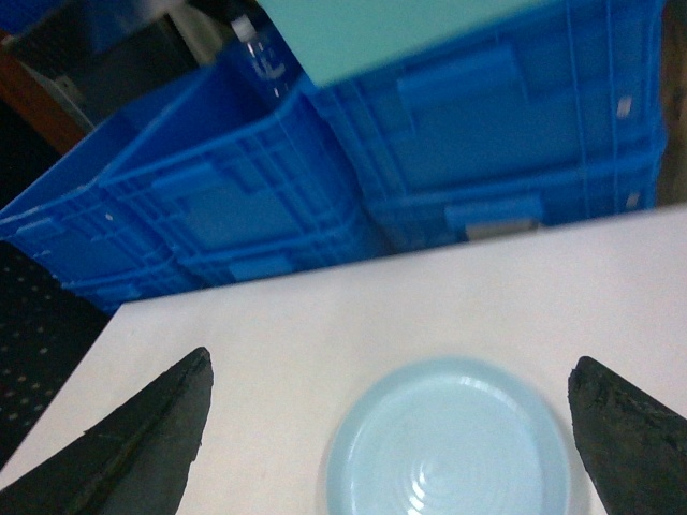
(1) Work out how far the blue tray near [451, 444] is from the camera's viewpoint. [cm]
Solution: 35.0
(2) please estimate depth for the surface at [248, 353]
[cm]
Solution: 53.7
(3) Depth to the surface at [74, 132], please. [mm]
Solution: 998
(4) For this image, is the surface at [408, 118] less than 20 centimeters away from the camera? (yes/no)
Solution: No
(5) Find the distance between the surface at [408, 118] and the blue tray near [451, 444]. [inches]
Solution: 12.3
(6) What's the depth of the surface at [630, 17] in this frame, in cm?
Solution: 32.9
